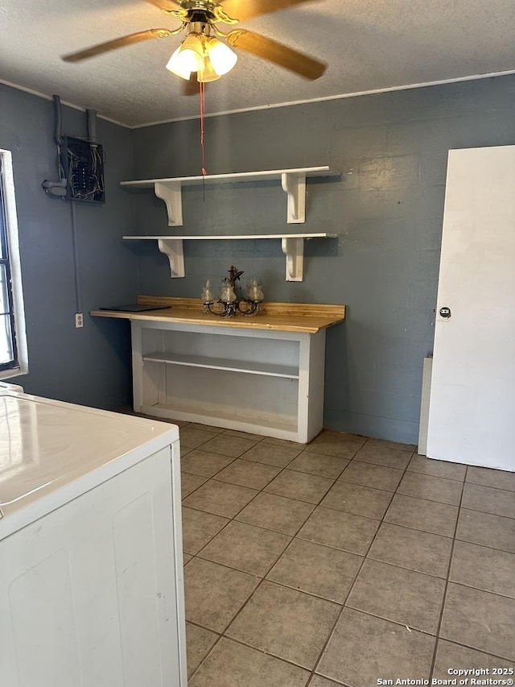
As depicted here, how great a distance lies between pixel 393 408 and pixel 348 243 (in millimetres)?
1194

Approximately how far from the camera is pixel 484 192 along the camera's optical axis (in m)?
2.76

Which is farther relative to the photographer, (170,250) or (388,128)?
(170,250)

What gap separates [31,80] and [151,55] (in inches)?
36.1

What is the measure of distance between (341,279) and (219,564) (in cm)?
206

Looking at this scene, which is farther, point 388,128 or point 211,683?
point 388,128

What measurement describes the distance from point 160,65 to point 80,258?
151 cm

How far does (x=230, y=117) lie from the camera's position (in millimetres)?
3549

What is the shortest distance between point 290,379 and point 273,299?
2.04ft

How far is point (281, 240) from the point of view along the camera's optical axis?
11.5 ft

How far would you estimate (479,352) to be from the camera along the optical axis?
9.48ft

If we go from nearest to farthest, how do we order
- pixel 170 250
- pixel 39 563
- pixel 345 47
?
pixel 39 563 < pixel 345 47 < pixel 170 250

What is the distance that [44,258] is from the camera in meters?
3.27

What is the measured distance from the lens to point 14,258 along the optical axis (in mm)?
3104

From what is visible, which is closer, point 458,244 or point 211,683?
point 211,683

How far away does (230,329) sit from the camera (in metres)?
3.36

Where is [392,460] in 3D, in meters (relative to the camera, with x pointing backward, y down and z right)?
(-3.07, 0.76, 0.87)

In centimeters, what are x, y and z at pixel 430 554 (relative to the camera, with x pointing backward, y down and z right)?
(-211, 94, 77)

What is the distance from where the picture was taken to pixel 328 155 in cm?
328

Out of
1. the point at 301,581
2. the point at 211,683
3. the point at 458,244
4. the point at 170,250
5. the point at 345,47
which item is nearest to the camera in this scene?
the point at 211,683

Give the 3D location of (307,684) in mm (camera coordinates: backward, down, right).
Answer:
(-1477, 1060, 156)

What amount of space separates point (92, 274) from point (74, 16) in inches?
74.0

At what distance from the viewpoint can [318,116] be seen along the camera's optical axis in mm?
3268
